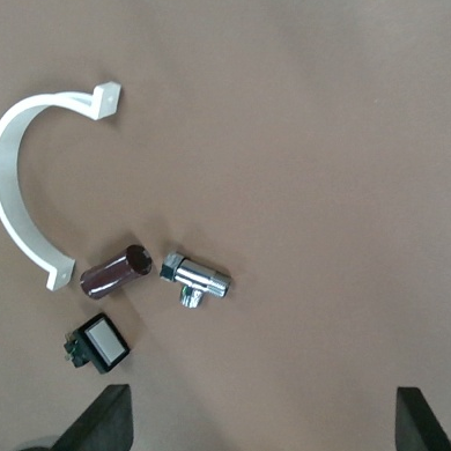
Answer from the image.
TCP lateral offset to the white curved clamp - Left: 247 mm.
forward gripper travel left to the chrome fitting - 217 mm.
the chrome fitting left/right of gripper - Left.
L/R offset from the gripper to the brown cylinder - Left: 143 mm.
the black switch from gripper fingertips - 311 mm.
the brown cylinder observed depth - 386 mm.
